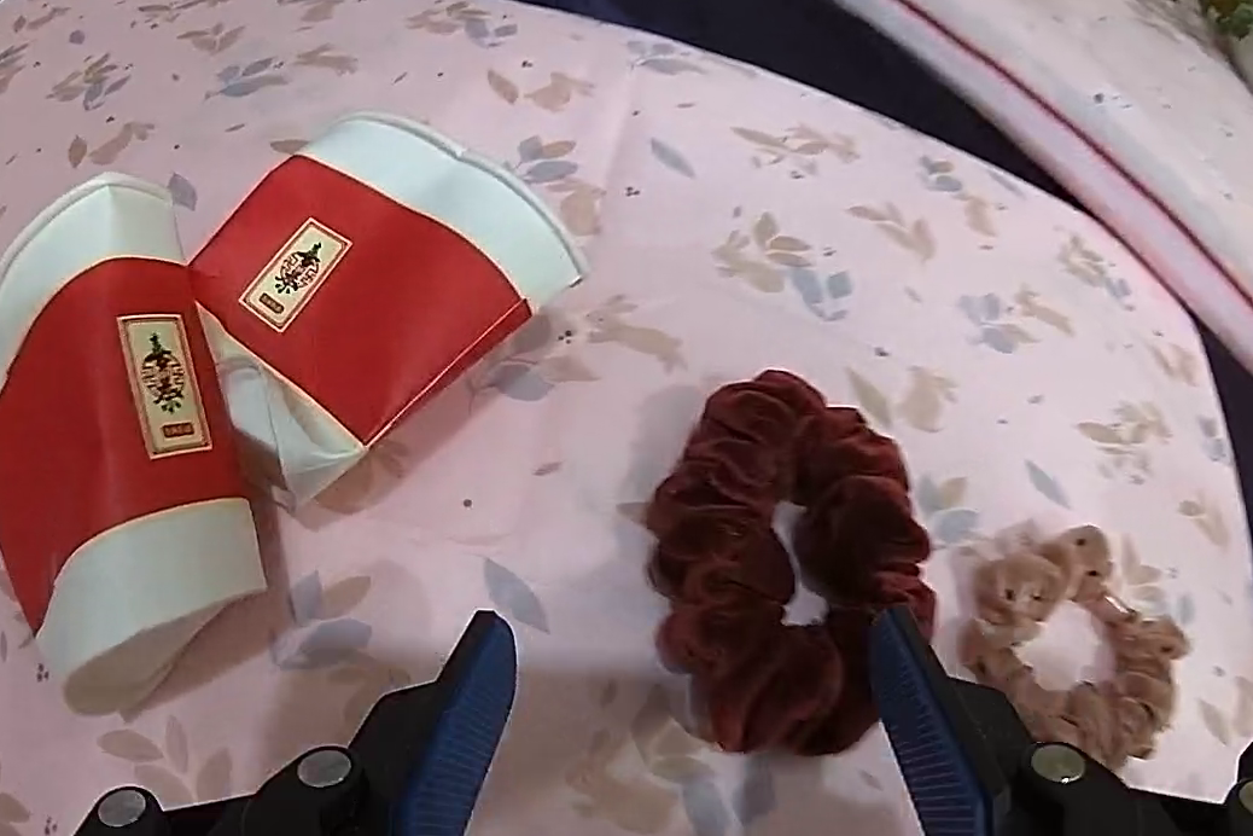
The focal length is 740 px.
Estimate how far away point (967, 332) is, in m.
0.24
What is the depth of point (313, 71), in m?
0.22
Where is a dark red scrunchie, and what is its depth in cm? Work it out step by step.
Position in the image: (769, 443)
Opposite edges: (771, 371), (809, 753)
Size in pixels = √((809 − 771)² + (753 − 371)²) = 384 px
Physical size ≈ 9.0 cm
Distance from the camera = focal length × physical size / size in pixels = 740 × 9.0 / 384 = 17.3 cm
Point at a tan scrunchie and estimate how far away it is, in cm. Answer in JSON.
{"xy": [1118, 717], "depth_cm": 17.0}
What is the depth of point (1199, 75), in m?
0.43
